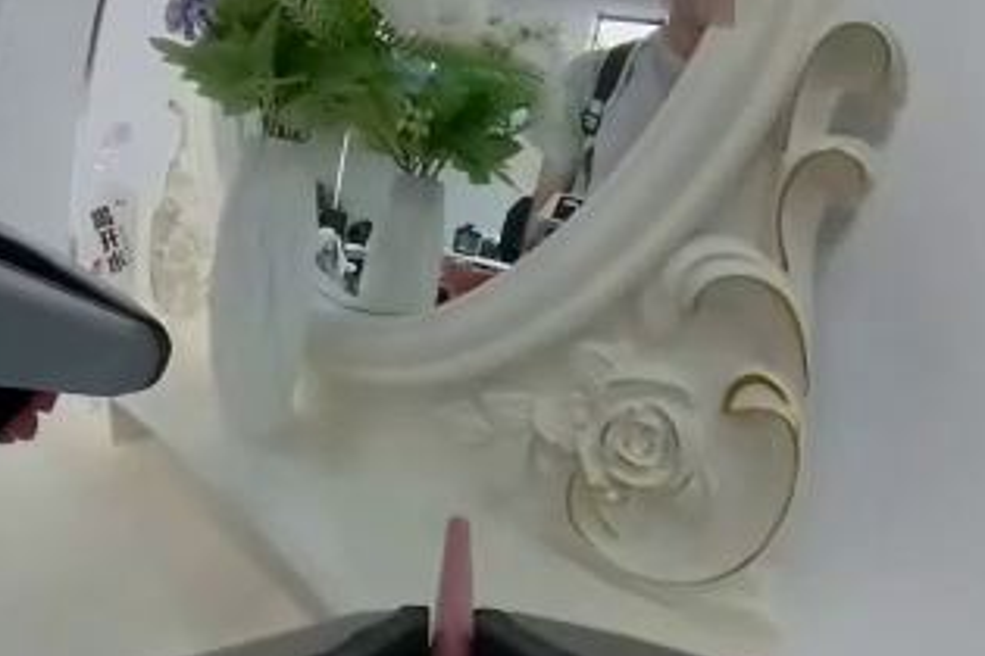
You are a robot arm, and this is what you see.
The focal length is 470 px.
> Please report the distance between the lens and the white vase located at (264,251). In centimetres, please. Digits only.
27.6
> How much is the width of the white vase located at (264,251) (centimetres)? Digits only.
6.6
